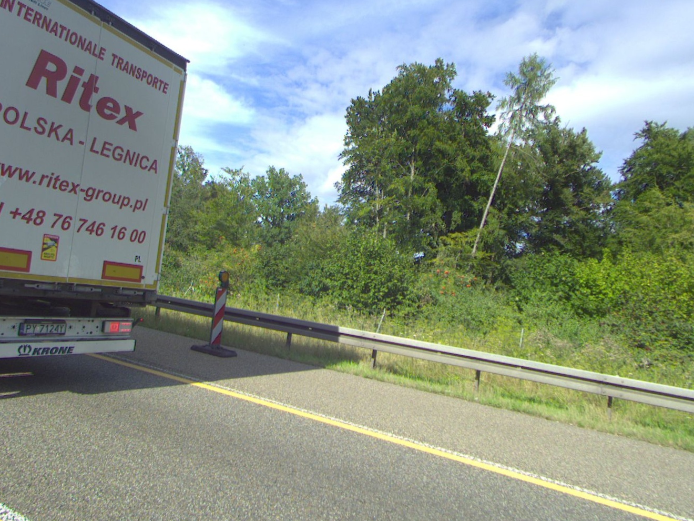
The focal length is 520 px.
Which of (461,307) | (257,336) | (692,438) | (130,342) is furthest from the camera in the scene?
(461,307)

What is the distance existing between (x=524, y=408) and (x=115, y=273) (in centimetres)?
621

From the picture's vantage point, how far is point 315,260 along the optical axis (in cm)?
1949

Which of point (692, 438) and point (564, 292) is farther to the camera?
point (564, 292)

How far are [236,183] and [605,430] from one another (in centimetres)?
4397

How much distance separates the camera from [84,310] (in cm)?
576

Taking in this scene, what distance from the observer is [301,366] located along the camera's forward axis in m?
9.31

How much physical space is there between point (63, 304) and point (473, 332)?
11.7 m

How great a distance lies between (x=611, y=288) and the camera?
1832 centimetres

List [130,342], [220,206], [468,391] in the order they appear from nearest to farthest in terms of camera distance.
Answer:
[130,342], [468,391], [220,206]

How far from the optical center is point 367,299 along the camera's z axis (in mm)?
18000

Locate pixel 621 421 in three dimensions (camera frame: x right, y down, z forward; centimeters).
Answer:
(409, 233, 804)

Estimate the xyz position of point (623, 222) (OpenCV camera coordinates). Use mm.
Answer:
(27678, -3649, 54828)

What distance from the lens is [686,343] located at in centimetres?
1550

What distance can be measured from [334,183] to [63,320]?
53.1 metres

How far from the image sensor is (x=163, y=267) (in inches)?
235

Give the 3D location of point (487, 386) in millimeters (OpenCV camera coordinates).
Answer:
(2738, 2387, 10384)

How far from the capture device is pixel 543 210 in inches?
2244

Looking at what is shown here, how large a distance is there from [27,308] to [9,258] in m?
2.33

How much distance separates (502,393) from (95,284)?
698cm

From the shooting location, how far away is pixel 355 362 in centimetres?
1060

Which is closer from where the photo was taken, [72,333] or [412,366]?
[72,333]

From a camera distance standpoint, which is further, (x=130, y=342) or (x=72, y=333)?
(x=130, y=342)
